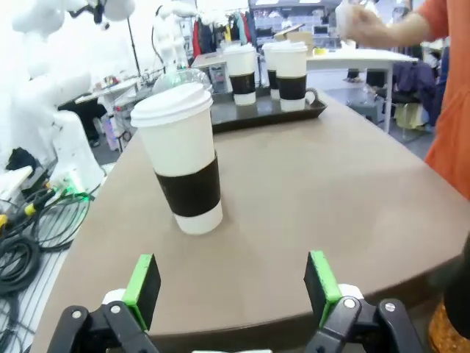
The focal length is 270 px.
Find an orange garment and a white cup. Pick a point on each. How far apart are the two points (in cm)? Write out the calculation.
Orange garment: pixel (451, 134), depth ≈ 33.5 cm
White cup: pixel (240, 56), depth ≈ 66.9 cm
Offset in the image plane ≈ 43.6 cm
Depth offset = 66.9 − 33.5 = 33.4 cm
Straight-line distance = √(offset in the image plane² + depth offset²) = √(43.6² + 33.4²) = 54.9 cm
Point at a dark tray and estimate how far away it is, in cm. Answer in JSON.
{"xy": [272, 115], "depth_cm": 58.8}
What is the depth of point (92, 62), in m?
2.082
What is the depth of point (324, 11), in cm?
455.1
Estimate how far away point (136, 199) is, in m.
0.423
